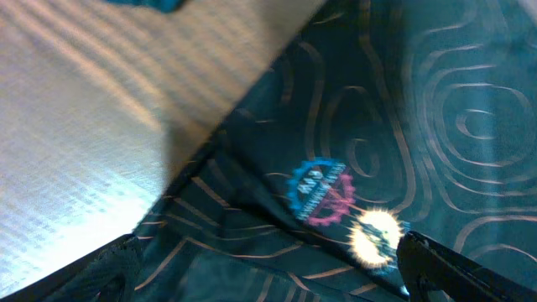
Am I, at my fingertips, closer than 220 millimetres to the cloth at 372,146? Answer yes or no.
yes
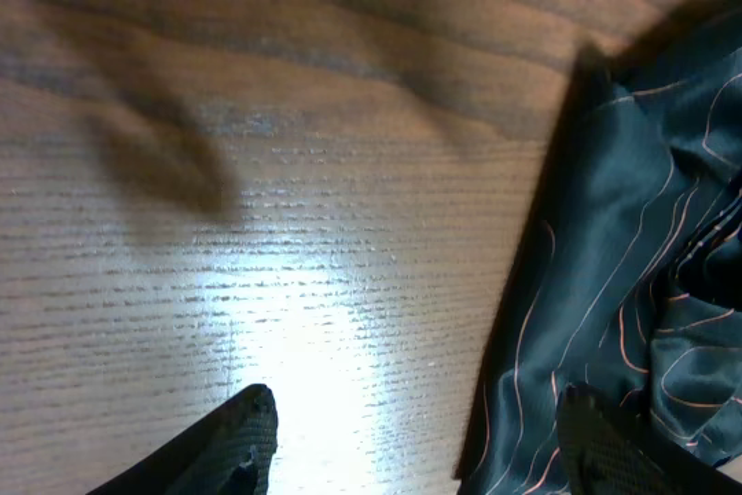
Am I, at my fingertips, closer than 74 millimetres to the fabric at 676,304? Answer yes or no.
no
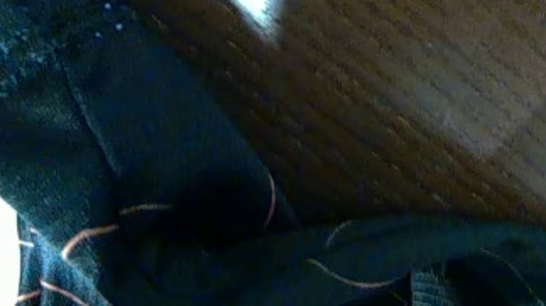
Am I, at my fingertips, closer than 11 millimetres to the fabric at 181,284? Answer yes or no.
no
